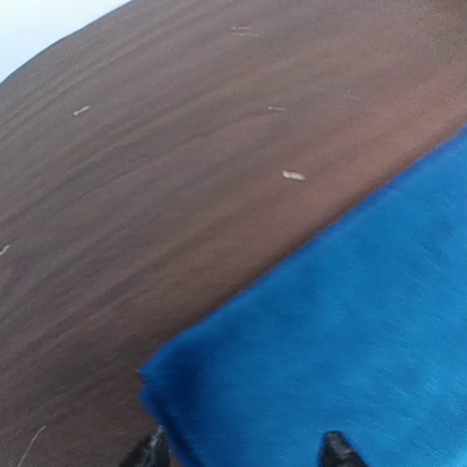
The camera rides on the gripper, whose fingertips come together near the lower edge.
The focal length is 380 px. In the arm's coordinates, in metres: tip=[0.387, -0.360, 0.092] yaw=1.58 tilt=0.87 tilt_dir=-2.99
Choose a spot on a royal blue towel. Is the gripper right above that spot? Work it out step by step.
Royal blue towel: pixel (425, 331)
Spot straight below the gripper: (269, 438)
Offset right in the picture: about 0.073 m
Offset up in the picture: about 0.042 m
Picture right, in the arm's axes = (cos(yaw), sin(yaw)) = (cos(1.58), sin(1.58)) = (-0.009, 1.000)
Picture up, in the arm's axes = (-sin(yaw), cos(yaw)) = (-1.000, -0.009)
Move = offset right * picture right + offset up * picture up = 0.073 * (-0.009, 1.000) + 0.042 * (-1.000, -0.009) = (-0.043, 0.073) m
Target = tip + move = (0.387, -0.360) + (-0.043, 0.073) = (0.344, -0.287) m
Length of the move = sqrt((-0.043)^2 + 0.073^2) = 0.085 m
Lined up (within 0.02 m)? 0.085 >= 0.02, so no
